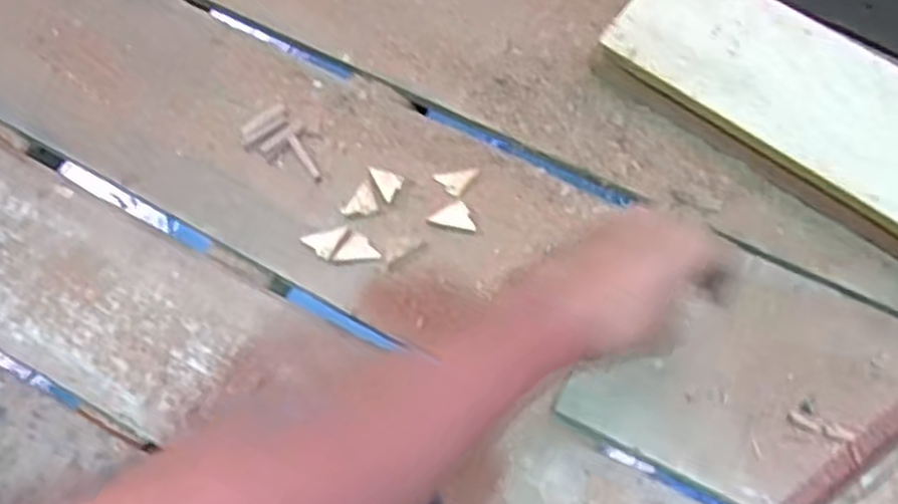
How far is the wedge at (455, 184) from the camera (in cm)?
63.9
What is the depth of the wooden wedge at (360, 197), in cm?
63.3
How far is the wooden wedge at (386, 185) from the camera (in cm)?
62.4
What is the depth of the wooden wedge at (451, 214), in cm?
63.0
